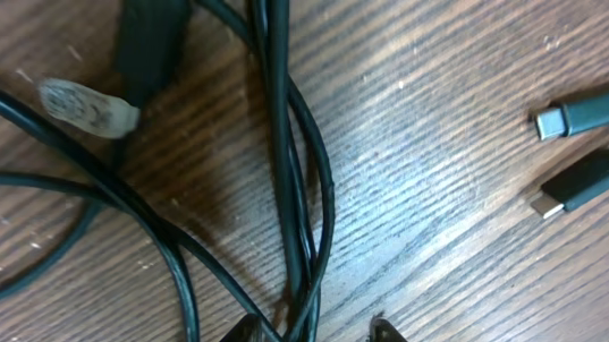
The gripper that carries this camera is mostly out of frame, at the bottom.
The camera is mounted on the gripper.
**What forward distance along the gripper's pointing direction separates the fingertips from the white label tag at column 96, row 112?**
0.019 metres

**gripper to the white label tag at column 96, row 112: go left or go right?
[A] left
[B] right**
[A]

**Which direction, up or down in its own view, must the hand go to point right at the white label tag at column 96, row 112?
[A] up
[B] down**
[A]

